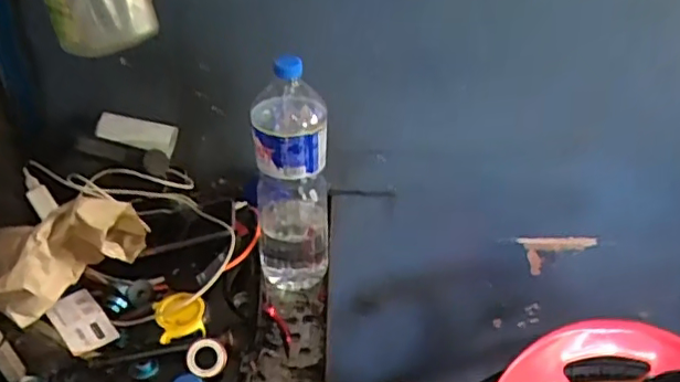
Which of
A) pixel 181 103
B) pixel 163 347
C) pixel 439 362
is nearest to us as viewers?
pixel 163 347

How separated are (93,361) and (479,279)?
2.323 ft

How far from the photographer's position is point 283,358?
2.392ft

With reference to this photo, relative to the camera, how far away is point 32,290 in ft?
2.094

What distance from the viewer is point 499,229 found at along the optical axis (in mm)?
1102

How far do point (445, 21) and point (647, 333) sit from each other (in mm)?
585

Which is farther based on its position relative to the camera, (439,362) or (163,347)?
(439,362)

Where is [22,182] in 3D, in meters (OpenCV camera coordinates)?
(-0.400, -0.010, 0.793)

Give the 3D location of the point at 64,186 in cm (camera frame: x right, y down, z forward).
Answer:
(-35.2, -0.6, 80.5)

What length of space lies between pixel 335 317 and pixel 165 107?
0.475m

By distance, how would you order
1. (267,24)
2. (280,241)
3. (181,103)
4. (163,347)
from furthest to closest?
1. (181,103)
2. (280,241)
3. (267,24)
4. (163,347)

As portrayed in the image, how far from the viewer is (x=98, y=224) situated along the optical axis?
25.27 inches

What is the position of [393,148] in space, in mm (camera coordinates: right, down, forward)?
(78, -62, 914)

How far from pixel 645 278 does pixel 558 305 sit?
0.149 m

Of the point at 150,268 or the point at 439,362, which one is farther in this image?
the point at 439,362

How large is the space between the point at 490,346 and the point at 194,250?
0.683 metres

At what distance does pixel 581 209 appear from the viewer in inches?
41.26

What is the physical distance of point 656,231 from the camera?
40.20 inches

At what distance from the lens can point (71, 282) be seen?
0.694 metres

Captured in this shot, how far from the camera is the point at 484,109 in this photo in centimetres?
85.3

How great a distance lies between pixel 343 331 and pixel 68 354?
56.8 cm

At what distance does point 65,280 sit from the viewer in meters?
0.684

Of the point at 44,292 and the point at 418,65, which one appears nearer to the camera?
the point at 44,292
